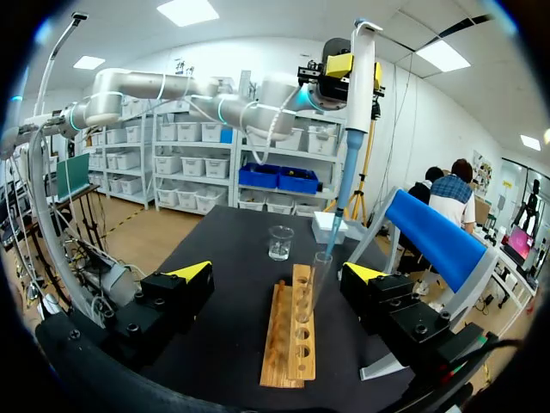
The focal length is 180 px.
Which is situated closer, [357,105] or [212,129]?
[357,105]

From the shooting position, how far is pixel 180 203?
6.860 feet

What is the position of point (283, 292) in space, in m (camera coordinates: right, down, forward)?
(0.009, 0.199, 0.366)

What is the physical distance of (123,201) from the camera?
223.4 centimetres

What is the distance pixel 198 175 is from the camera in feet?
6.691

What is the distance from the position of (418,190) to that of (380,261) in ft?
4.157

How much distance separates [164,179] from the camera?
89.19 inches

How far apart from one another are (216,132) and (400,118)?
255.2cm

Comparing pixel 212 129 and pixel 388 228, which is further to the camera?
pixel 388 228

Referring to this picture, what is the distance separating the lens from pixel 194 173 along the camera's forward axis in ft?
6.644

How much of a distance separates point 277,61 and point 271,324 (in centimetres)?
268.3

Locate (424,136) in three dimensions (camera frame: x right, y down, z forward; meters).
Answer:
(2.339, -1.048, 2.062)

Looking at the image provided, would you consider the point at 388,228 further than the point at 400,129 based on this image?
Yes

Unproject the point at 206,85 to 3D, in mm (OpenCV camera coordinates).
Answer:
(-261, -420, 521)

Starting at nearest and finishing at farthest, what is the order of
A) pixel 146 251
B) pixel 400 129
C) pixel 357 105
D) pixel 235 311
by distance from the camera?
pixel 357 105
pixel 235 311
pixel 146 251
pixel 400 129

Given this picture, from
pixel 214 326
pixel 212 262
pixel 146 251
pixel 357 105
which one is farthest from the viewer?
pixel 146 251

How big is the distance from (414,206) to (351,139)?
9.08 inches

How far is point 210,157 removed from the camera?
7.420 ft

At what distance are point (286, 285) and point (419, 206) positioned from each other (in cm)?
34.4

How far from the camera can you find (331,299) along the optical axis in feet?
1.211

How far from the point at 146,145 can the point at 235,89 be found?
4.695ft

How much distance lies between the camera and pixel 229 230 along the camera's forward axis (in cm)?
61.9

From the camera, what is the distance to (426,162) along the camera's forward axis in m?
2.195
